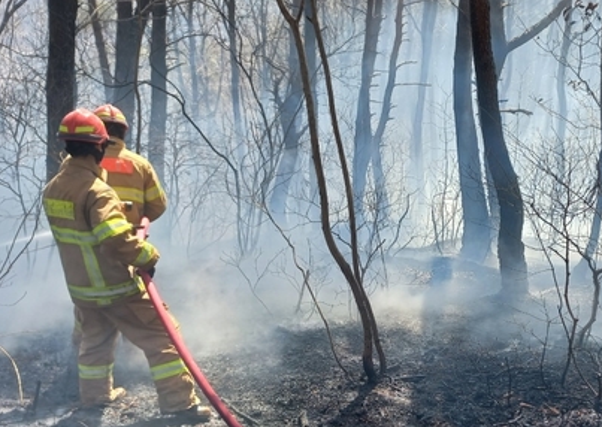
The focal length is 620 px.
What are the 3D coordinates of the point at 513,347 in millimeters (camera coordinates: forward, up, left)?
(5403, -1219, -1934)

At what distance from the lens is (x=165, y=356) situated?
14.2ft

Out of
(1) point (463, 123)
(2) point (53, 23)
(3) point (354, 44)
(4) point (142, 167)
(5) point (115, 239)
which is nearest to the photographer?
(5) point (115, 239)

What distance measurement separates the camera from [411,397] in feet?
14.3

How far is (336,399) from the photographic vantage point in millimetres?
4430

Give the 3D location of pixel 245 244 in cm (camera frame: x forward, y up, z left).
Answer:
(971, -48, 82)

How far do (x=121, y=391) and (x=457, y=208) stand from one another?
7466 mm

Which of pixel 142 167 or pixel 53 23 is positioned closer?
pixel 142 167

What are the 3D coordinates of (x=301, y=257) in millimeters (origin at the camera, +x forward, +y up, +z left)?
(9288, -663, -18)

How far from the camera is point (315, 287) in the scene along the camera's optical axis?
7690 mm

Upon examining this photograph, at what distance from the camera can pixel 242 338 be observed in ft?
19.8

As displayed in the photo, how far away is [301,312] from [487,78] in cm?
323

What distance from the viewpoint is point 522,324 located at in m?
6.04

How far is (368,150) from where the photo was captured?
497 inches

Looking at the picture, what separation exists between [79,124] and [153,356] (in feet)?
5.19

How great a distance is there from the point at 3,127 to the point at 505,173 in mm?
6686

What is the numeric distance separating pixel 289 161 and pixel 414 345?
8.17 meters

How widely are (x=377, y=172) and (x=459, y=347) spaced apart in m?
8.11

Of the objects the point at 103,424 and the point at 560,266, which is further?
the point at 560,266

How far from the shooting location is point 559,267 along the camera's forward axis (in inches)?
388

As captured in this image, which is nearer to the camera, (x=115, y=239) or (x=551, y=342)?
(x=115, y=239)

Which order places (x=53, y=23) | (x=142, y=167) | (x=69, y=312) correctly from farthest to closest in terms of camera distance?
(x=69, y=312) > (x=53, y=23) > (x=142, y=167)

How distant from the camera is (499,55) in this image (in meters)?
9.52
